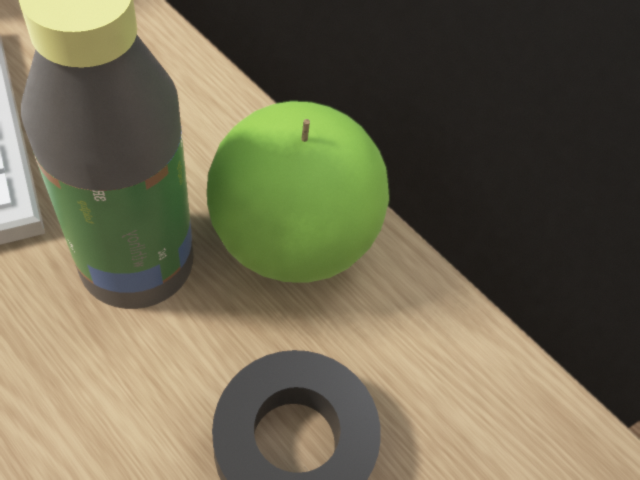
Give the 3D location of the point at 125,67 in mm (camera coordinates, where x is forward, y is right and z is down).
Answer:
(215, -57, -50)

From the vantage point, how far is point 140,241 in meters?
0.269

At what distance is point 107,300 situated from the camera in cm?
30.8

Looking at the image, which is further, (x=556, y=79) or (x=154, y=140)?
(x=556, y=79)

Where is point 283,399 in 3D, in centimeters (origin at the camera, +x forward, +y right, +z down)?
(29.0, -1.4, 6.3)

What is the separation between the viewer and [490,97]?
30.46 inches

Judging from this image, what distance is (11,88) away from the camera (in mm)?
358

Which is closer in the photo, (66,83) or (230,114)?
(66,83)

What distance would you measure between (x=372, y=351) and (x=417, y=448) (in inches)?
1.72

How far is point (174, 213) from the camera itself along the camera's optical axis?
0.273 m

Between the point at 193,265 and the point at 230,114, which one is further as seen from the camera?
the point at 230,114

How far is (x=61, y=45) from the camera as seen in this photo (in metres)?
0.199

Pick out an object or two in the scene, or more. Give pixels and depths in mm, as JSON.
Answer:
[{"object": "bottle", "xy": [109, 149], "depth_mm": 225}]

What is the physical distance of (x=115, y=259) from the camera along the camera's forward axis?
276 millimetres

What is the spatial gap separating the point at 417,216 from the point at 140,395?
74.8 cm

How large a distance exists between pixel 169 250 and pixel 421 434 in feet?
0.406

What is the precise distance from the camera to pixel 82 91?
21.3cm

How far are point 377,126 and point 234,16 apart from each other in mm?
296
